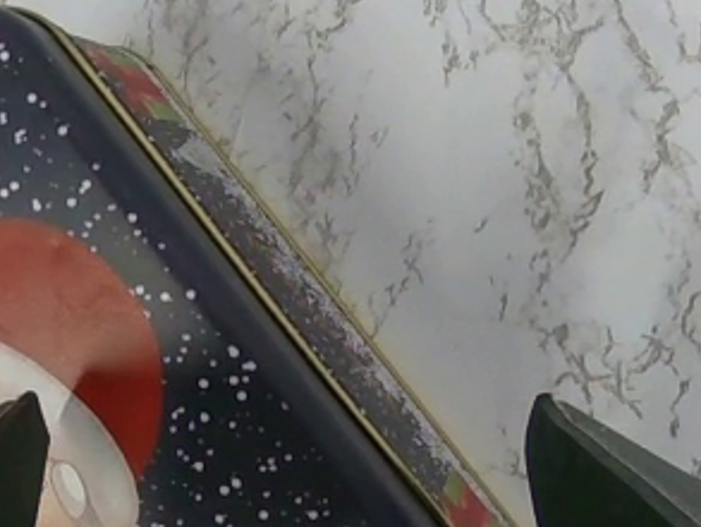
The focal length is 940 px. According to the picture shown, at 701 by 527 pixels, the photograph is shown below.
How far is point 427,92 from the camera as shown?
0.20m

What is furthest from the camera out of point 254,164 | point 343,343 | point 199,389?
point 254,164

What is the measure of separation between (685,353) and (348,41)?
9.7cm

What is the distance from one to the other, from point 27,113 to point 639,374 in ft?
0.43

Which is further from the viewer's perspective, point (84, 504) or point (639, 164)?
point (639, 164)

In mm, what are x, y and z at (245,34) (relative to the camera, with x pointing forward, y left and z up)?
(211, 24, 51)

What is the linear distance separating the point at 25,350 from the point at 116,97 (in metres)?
0.05

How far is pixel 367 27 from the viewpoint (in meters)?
0.21

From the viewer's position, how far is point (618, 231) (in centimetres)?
19.8

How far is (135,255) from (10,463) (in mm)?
40

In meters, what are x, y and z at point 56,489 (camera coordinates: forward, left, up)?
(0.157, 0.051, -0.039)

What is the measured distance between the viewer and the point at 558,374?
0.20 meters

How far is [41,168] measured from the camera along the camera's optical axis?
154mm

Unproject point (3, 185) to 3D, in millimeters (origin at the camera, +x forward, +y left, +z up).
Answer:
(155, 59, 13)

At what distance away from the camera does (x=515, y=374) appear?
20.4 cm

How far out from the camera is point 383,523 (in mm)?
148

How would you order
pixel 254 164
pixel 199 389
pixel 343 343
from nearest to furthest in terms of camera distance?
pixel 199 389
pixel 343 343
pixel 254 164

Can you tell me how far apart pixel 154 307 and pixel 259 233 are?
44mm

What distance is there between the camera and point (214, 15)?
0.697ft

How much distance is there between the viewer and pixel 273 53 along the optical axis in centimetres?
21.0

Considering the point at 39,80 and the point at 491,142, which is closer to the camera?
the point at 39,80

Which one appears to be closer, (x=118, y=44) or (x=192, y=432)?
(x=192, y=432)

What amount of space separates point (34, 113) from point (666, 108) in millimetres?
124
